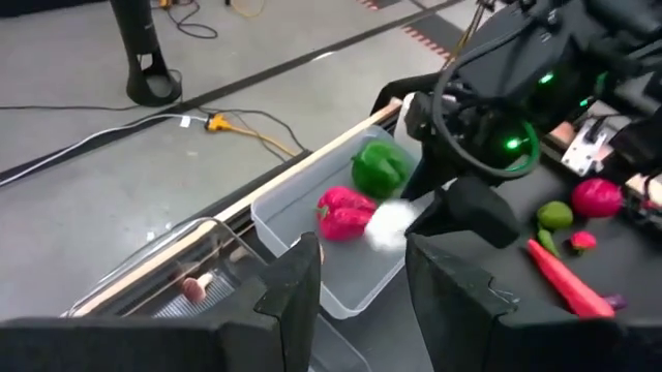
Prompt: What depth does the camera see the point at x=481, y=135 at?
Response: Roughly 29.4 cm

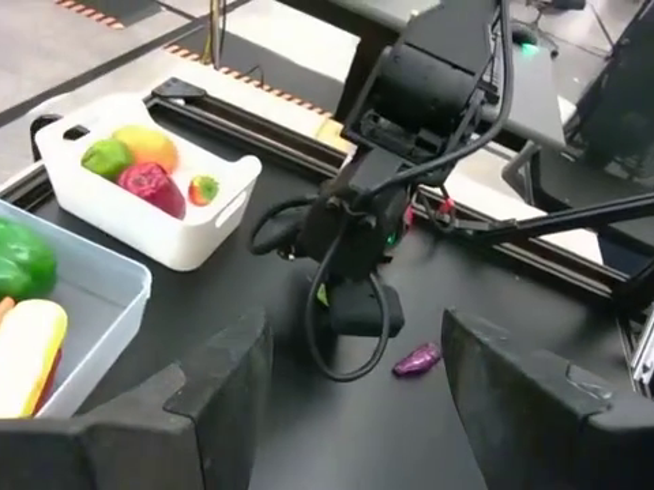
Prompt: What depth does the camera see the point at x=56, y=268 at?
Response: Roughly 37.3 cm

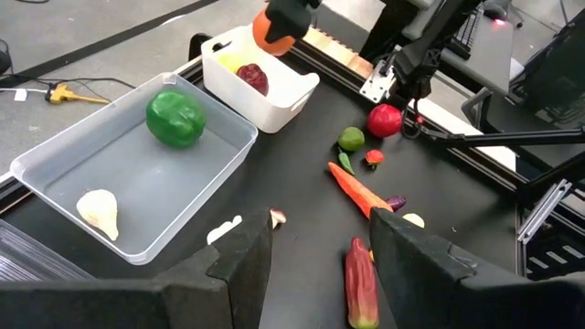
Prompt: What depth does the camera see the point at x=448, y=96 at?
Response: Roughly 203.6 cm

